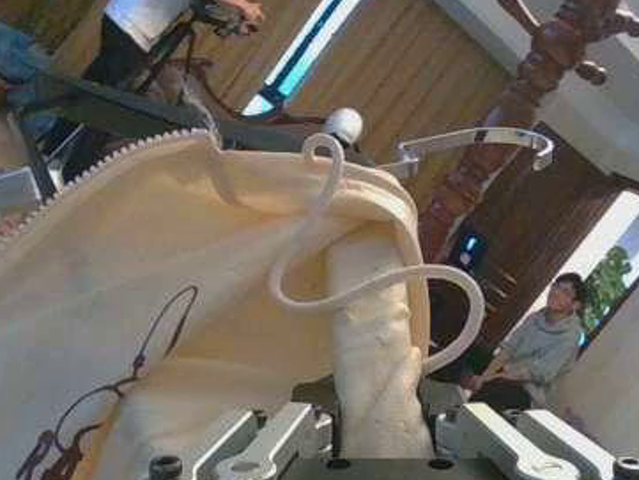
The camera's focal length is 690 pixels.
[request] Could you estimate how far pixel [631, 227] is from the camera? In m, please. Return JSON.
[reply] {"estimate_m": 4.899}
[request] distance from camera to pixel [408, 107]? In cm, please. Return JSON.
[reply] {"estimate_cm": 545.3}
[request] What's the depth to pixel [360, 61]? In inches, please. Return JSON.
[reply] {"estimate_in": 207.8}
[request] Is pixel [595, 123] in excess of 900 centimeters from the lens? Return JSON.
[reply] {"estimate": false}
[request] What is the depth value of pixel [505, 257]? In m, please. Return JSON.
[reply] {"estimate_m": 5.194}
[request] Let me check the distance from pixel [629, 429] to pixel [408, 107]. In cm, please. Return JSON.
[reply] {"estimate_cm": 283.1}
